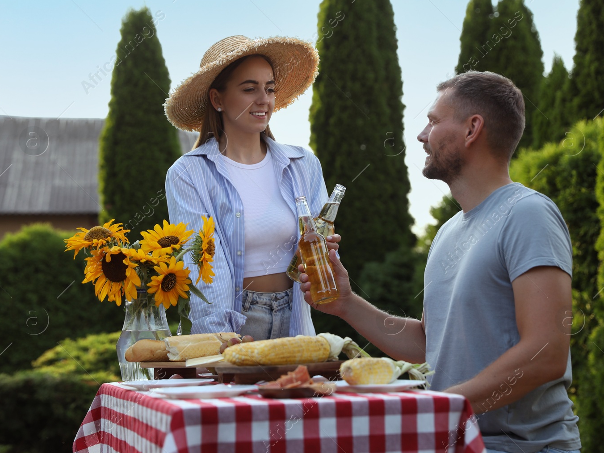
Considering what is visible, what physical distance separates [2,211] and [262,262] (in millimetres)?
14782

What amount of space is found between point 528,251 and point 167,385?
109 centimetres

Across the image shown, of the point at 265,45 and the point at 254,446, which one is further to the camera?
the point at 265,45

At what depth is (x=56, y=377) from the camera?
6225 millimetres

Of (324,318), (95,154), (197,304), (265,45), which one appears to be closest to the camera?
(197,304)

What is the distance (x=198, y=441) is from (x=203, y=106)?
6.97 ft

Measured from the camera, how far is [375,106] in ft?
32.5

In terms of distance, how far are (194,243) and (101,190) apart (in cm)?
822

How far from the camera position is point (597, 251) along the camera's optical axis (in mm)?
5261

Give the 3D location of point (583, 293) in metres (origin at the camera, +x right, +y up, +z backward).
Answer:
(2.21, -0.53, -5.24)

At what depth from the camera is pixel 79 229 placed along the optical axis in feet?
7.61

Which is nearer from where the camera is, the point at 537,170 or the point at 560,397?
the point at 560,397

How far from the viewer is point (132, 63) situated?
984cm

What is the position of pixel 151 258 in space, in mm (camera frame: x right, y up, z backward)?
(-458, -97, -2029)

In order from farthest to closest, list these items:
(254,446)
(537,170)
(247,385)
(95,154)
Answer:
(95,154)
(537,170)
(247,385)
(254,446)

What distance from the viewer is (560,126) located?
378 inches

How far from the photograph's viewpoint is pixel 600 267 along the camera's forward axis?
170 inches

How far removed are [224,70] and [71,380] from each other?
424 cm

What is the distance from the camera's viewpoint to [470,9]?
34.9 ft

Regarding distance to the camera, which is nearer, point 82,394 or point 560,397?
point 560,397

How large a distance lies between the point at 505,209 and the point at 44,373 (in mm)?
5508

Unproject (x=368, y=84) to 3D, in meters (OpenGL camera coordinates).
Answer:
(0.98, 2.09, -9.85)

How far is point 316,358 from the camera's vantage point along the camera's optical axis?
1603 mm
